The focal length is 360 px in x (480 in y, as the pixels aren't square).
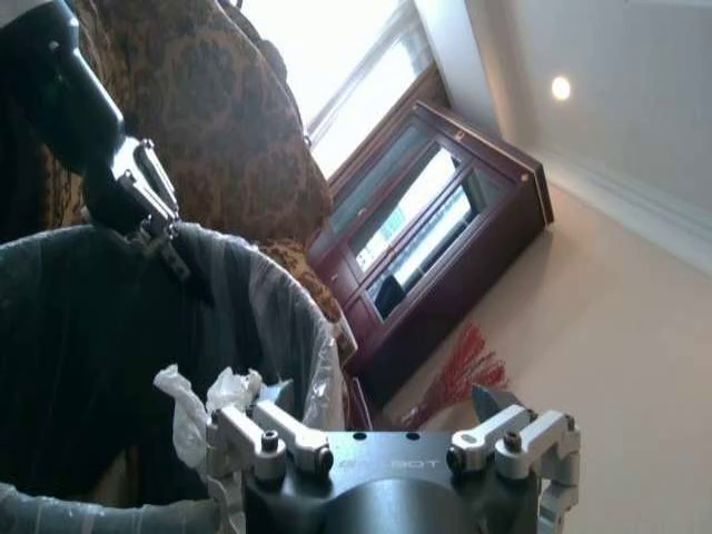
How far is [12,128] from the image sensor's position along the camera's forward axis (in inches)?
25.07

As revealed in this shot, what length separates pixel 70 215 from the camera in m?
0.70

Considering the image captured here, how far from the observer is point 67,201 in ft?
2.27

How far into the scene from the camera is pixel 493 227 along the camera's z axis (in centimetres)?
173.7

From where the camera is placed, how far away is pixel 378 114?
273.0 centimetres

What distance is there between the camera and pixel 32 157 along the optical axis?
66.1 centimetres
